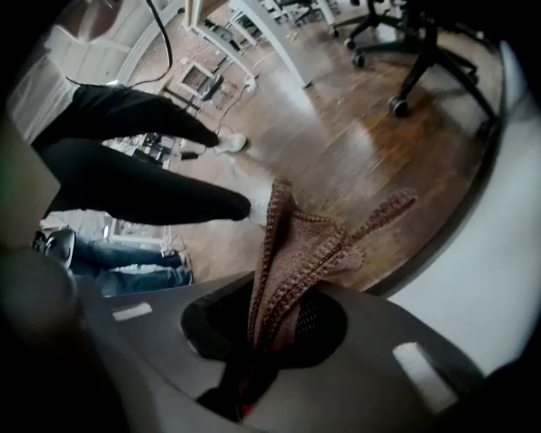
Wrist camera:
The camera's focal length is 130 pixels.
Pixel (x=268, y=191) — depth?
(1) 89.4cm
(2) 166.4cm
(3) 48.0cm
(3)
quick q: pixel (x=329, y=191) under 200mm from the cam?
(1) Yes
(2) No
(2)
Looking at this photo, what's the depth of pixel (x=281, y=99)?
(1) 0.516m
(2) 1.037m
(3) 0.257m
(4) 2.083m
(1)
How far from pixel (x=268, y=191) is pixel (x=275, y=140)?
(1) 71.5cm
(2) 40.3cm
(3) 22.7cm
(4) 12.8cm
(3)
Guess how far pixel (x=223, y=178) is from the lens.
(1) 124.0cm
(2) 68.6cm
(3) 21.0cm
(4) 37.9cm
(2)
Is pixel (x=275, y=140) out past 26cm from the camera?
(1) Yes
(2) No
(1)
